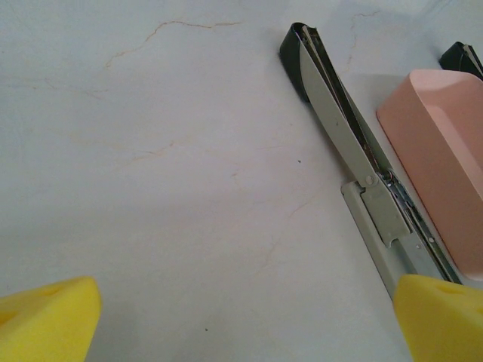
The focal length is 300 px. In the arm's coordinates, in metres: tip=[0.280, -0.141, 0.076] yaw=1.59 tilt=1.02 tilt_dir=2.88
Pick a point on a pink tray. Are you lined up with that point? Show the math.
Pink tray: pixel (430, 117)
Where the gripper would land, going straight down: (196, 310)
Gap right in the picture: about 0.162 m
Gap up in the picture: about 0.135 m
Picture right, in the arm's axes = (cos(yaw), sin(yaw)) = (cos(1.59), sin(1.59)) = (-0.019, 1.000)
Picture up, in the arm's axes = (-sin(yaw), cos(yaw)) = (-1.000, -0.019)
Move = gap right * picture right + gap up * picture up = 0.162 * (-0.019, 1.000) + 0.135 * (-1.000, -0.019) = (-0.138, 0.159) m
Target = tip + move = (0.280, -0.141) + (-0.138, 0.159) = (0.142, 0.018) m
Length of the move = sqrt((-0.138)^2 + 0.159^2) = 0.211 m
Lined up (within 0.02 m)? 0.211 >= 0.02, so no
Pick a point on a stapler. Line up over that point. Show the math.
Stapler: pixel (403, 240)
Where the gripper would land, going straight down: (196, 310)
Gap right in the picture: about 0.126 m
Gap up in the picture: about 0.042 m
Picture right, in the arm's axes = (cos(yaw), sin(yaw)) = (cos(1.59), sin(1.59)) = (-0.019, 1.000)
Picture up, in the arm's axes = (-sin(yaw), cos(yaw)) = (-1.000, -0.019)
Move = gap right * picture right + gap up * picture up = 0.126 * (-0.019, 1.000) + 0.042 * (-1.000, -0.019) = (-0.044, 0.125) m
Target = tip + move = (0.280, -0.141) + (-0.044, 0.125) = (0.236, -0.016) m
Length of the move = sqrt((-0.044)^2 + 0.125^2) = 0.133 m
Lined up already (within 0.02 m)? 0.133 >= 0.02, so no
